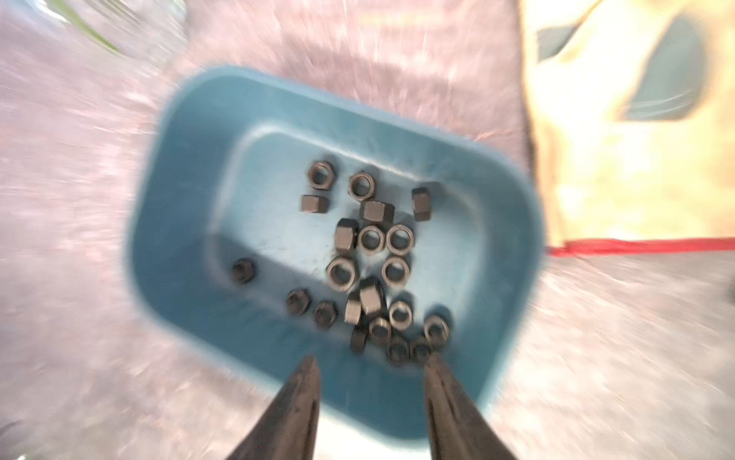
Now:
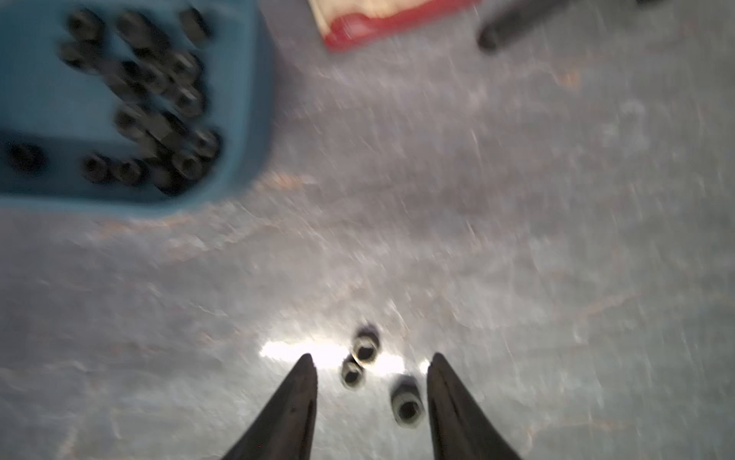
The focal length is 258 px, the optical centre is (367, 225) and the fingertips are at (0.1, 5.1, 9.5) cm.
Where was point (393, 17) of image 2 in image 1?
[643, 243]
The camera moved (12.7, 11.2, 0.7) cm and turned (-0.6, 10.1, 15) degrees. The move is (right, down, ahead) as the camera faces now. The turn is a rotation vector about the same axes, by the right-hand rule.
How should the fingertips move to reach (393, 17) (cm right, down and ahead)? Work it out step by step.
Match in image 1: (643, 243)
Lens distortion: small, but non-square pixels can throw off triangulation
Depth by eye ≈ 19.2 cm
Right of the camera ≈ 2.0 cm
Down from the camera ≈ -14.5 cm
Offset = (right, down, depth) − fingertips = (2.0, -14.5, 19.2) − (0.1, 5.1, 9.5) = (1.9, -19.6, 9.7) cm
If I closed now, would that point be between the fingertips? no
